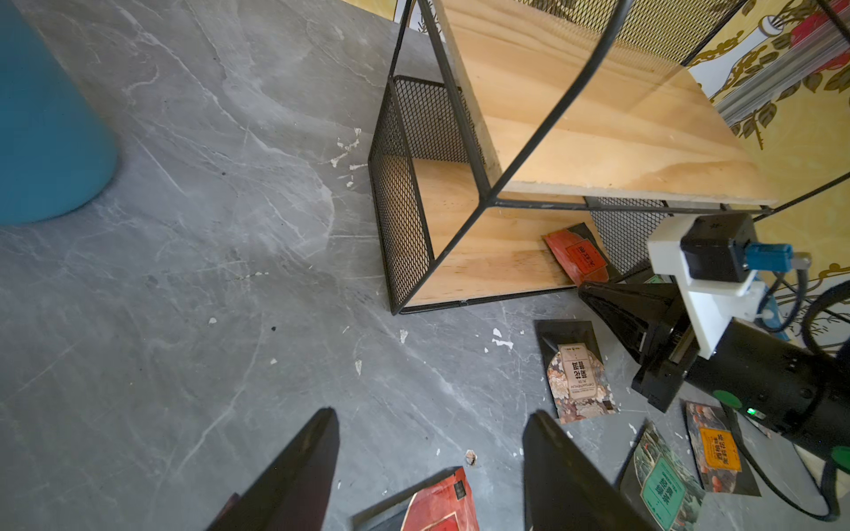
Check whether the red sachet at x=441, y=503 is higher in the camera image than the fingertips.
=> no
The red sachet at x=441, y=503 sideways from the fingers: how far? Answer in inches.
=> 0.4 in right
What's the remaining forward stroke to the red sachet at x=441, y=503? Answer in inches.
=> approx. 2.1 in
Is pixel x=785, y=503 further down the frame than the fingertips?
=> yes
